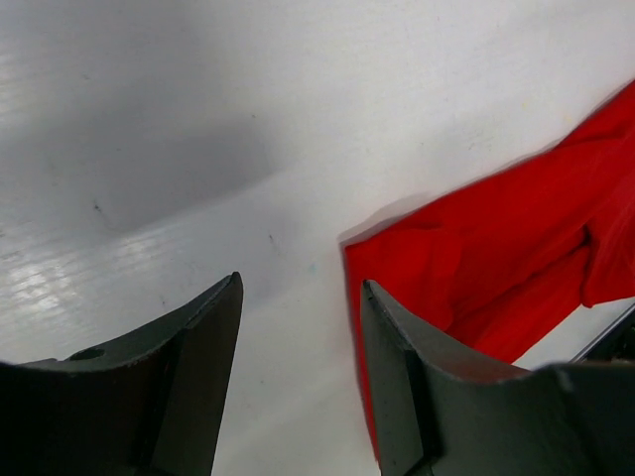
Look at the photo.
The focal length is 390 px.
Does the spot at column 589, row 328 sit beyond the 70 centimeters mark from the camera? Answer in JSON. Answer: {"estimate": false}
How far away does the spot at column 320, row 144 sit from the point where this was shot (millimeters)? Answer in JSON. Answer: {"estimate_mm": 211}
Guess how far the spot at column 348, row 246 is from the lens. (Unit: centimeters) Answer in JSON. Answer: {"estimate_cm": 24.6}
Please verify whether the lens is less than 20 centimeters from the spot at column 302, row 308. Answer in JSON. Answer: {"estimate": false}
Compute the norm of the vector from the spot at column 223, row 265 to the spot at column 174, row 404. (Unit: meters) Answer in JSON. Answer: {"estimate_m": 0.127}
